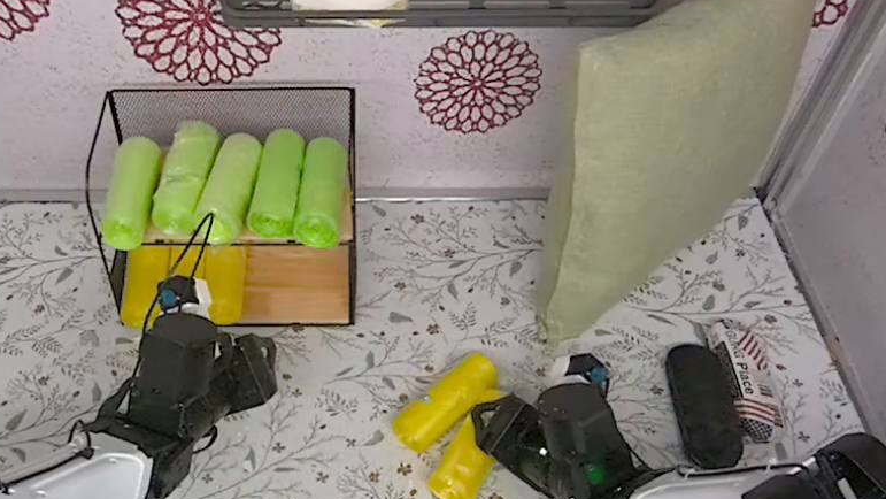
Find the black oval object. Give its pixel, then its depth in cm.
(705, 400), 99.8 cm
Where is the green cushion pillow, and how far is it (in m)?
(669, 117), 0.862 m
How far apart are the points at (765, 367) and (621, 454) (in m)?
0.381
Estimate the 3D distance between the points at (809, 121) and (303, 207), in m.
0.727
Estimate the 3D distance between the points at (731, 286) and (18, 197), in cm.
100.6
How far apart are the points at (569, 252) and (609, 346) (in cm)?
16.1
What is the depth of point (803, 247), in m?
1.230
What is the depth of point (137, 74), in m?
1.127
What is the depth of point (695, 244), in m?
1.179
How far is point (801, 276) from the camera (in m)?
1.210
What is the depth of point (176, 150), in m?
1.003
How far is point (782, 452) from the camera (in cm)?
98.1
